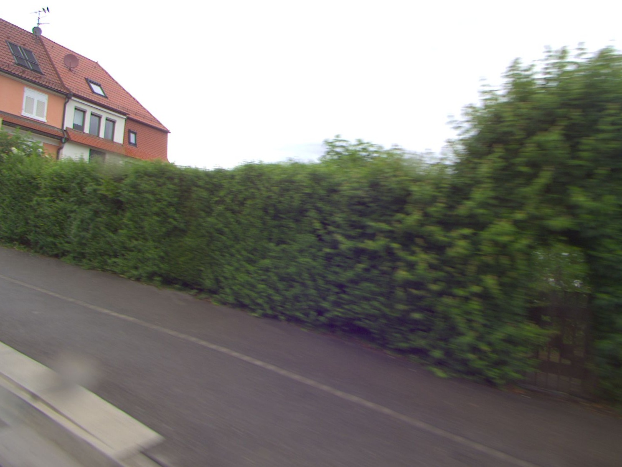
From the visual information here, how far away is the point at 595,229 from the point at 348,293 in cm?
312

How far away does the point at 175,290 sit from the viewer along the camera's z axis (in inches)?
303

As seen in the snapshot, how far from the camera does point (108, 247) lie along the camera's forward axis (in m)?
8.59

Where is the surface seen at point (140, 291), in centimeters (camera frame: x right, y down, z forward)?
(-302, 99, 729)

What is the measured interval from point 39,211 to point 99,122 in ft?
78.5

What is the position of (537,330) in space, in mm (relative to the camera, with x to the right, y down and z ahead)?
(3092, 1271, 5606)

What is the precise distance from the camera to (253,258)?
677 centimetres

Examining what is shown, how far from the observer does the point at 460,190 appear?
5.32 m

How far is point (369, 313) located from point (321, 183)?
201 centimetres

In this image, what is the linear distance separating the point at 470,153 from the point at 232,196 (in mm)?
3763

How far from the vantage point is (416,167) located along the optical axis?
221 inches

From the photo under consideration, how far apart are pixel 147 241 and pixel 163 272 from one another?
2.52 ft

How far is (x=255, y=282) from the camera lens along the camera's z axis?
263 inches

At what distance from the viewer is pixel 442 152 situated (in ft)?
16.3

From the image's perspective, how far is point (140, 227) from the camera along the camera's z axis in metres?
8.23

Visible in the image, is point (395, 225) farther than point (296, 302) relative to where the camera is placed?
No

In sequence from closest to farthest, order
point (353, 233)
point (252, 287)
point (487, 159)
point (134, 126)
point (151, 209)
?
point (487, 159) → point (353, 233) → point (252, 287) → point (151, 209) → point (134, 126)

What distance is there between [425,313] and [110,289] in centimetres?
527

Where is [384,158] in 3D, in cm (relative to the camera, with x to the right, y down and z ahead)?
(126, -124, 706)

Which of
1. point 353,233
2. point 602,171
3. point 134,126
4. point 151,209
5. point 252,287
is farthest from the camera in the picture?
point 134,126

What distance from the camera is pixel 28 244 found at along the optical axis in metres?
10.7

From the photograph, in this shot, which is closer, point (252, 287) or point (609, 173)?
point (609, 173)

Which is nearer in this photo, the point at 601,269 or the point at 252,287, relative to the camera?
the point at 601,269
